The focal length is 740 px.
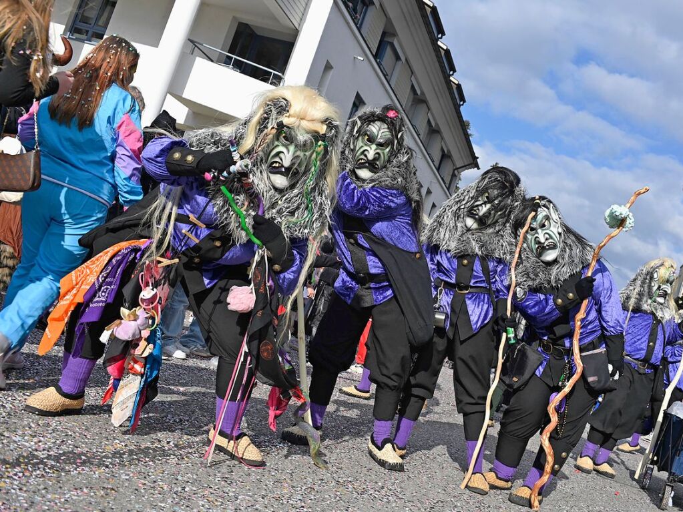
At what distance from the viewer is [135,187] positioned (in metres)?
4.21

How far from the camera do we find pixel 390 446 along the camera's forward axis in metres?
4.93

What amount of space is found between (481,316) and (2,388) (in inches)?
118

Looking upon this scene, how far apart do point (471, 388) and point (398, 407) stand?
21.8 inches

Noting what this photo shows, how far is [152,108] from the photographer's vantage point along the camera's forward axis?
48.9 ft

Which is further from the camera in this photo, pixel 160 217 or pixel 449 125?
pixel 449 125

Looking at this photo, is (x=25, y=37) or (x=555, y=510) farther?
(x=555, y=510)

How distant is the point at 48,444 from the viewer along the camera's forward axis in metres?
3.25

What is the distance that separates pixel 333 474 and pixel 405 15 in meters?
18.9

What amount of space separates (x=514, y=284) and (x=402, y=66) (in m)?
18.9

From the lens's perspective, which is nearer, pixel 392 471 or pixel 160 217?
pixel 160 217

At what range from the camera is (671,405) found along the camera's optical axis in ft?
22.7

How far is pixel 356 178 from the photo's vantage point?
4.69 metres

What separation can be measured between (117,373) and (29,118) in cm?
150

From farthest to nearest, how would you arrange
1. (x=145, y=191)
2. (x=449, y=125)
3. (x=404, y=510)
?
(x=449, y=125) > (x=145, y=191) > (x=404, y=510)

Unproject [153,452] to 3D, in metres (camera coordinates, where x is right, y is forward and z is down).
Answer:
(-0.91, 3.58, 0.95)

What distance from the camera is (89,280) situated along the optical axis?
147 inches

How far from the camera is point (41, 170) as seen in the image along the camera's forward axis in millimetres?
3752

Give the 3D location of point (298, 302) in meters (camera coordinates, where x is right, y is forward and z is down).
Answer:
(-0.25, 4.25, 0.26)

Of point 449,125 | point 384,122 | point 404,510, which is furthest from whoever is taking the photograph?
point 449,125

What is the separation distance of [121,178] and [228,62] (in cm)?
1394

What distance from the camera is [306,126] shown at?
383cm

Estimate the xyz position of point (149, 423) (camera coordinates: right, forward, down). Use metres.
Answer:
(-1.07, 4.10, 0.93)
